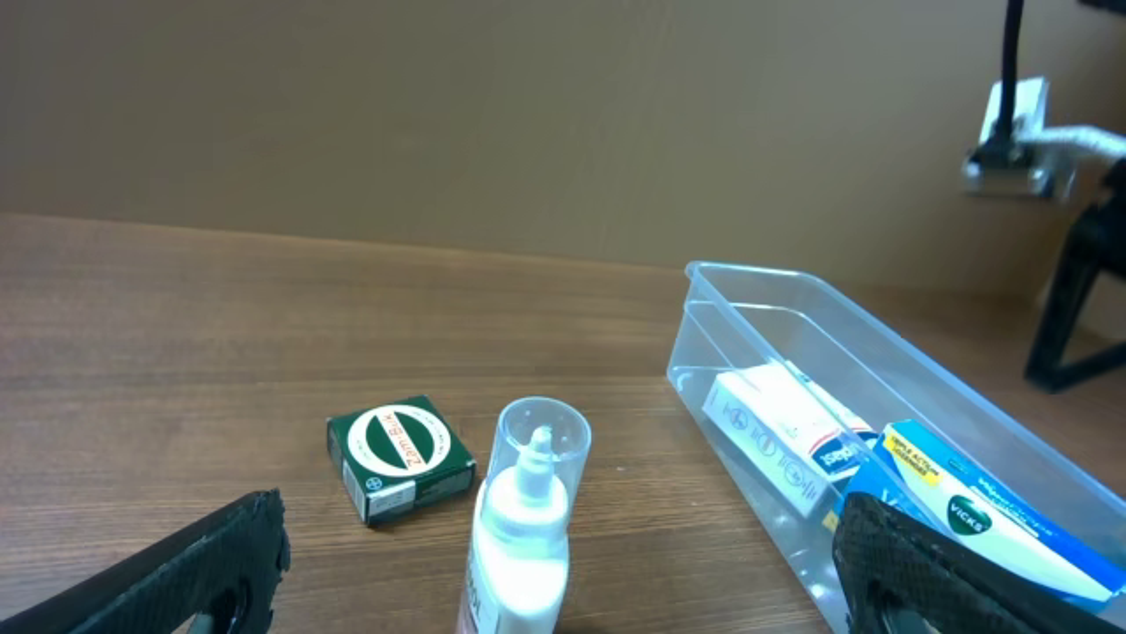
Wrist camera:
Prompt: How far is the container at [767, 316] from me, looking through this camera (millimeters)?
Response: The container at [767, 316] sits about 487 millimeters away.

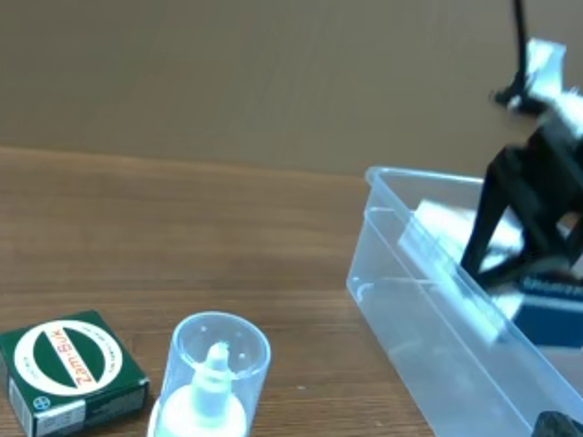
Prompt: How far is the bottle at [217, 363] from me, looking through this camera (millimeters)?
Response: The bottle at [217, 363] sits about 177 millimeters away.

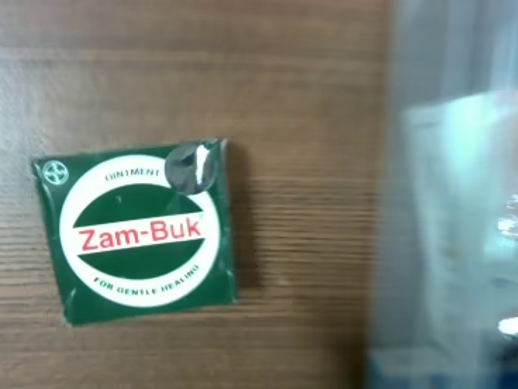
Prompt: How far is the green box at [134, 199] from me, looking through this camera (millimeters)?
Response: The green box at [134, 199] sits about 160 millimeters away.

